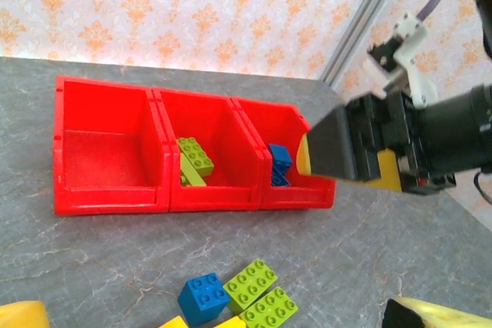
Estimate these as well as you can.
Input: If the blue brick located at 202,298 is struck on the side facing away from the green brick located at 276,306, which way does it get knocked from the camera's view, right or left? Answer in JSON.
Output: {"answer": "right"}
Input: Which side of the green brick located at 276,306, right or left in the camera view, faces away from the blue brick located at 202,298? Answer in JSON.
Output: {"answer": "right"}
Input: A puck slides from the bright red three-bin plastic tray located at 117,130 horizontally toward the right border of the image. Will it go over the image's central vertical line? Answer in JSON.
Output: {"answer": "yes"}
